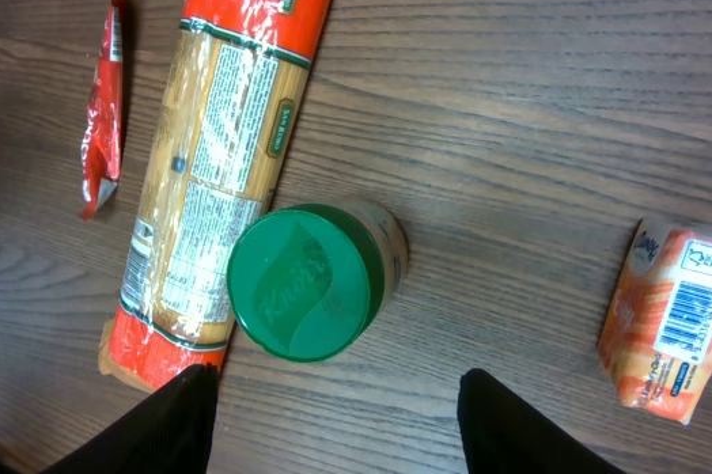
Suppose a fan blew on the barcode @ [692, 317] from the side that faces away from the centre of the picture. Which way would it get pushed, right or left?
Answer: left
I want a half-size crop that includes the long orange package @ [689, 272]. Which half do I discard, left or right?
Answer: left
